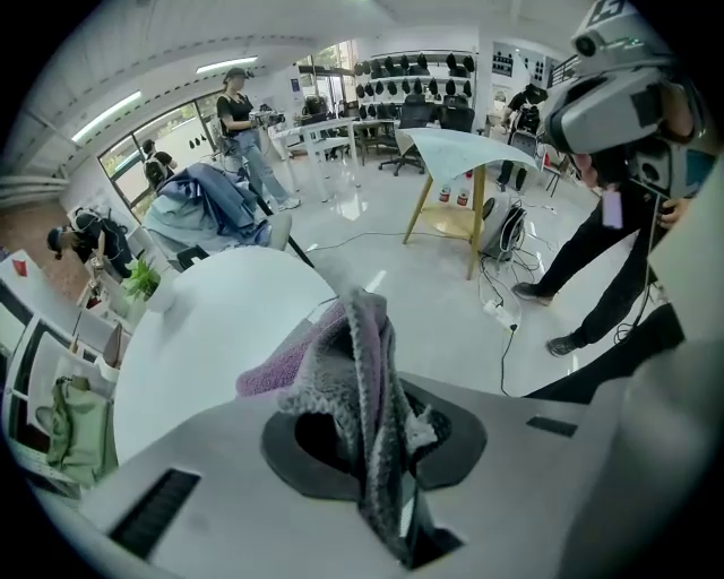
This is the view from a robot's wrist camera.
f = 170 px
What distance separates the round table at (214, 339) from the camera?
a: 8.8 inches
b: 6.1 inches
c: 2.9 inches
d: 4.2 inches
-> b: 6.1 inches
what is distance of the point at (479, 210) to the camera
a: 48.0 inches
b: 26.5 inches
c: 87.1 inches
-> b: 26.5 inches
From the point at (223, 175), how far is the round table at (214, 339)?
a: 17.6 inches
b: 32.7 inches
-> b: 32.7 inches
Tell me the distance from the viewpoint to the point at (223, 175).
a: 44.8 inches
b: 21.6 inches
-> b: 21.6 inches
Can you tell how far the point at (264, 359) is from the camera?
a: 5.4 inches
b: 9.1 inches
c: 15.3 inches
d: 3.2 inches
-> a: 5.4 inches
